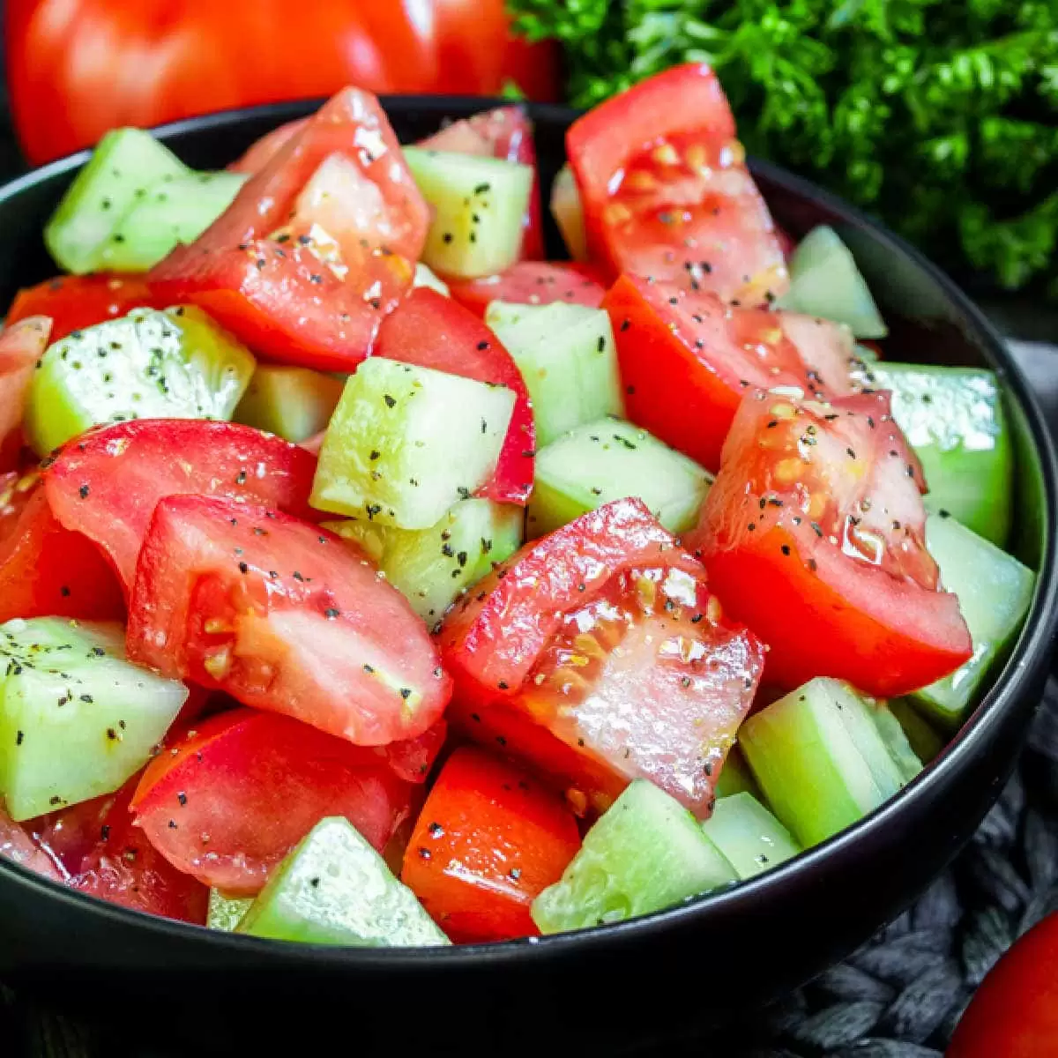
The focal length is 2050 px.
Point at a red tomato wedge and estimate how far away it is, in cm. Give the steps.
Position in the image: (284, 620)
Edges: (144, 547), (443, 705)
Span in the image = sqrt((443 - 144)^2 + (705 - 547)^2) = 338 px
Real span: about 4.4 cm
Depth = focal length * real span / span in the image = 2050 * 4.4 / 338 = 26.7 cm
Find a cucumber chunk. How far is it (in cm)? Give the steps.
Position in the image: (137, 375)
Edges: (26, 402), (247, 351)
Span in the image = sqrt((247 - 26)^2 + (402 - 351)^2) = 227 px
Real span: about 3.3 cm
Depth = focal length * real span / span in the image = 2050 * 3.3 / 227 = 29.8 cm
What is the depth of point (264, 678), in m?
0.267
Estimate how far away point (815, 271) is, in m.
0.354
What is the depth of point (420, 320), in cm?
31.5
